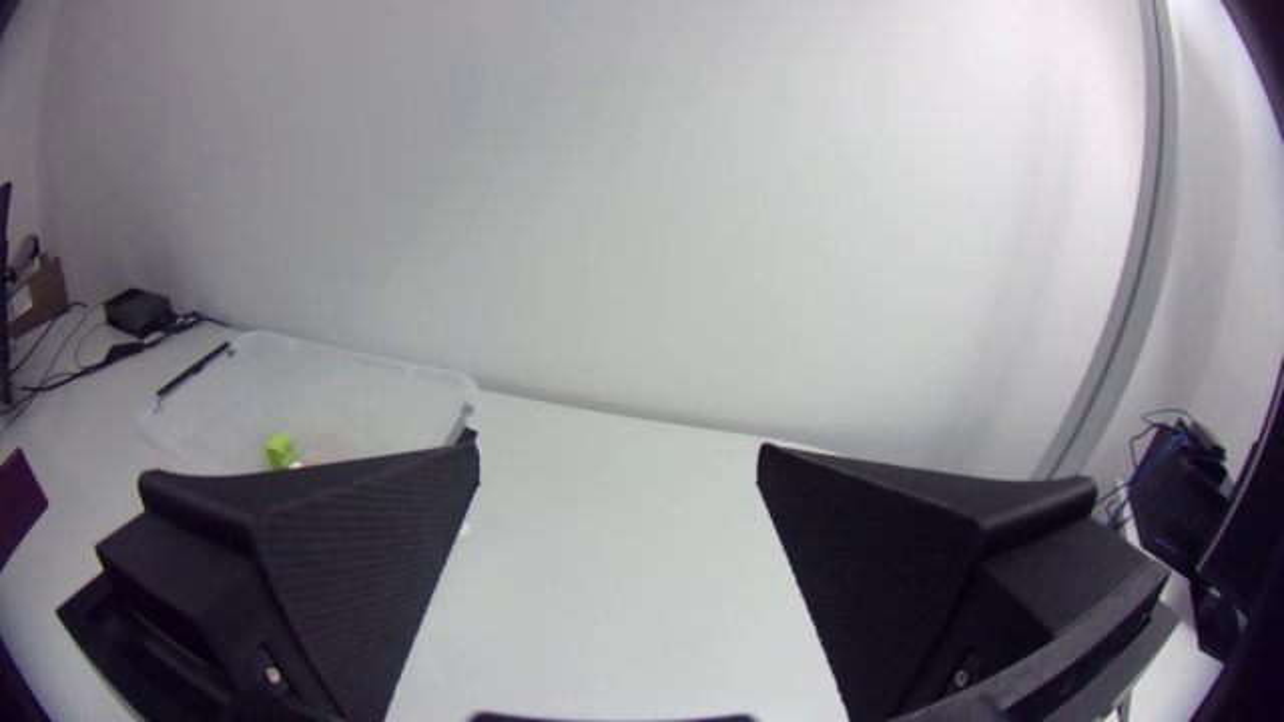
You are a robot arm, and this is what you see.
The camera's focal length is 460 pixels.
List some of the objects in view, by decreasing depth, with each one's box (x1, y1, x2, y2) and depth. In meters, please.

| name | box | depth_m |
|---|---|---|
| clear plastic bin | [138, 331, 477, 475] | 0.378 |
| green block | [265, 433, 297, 469] | 0.372 |

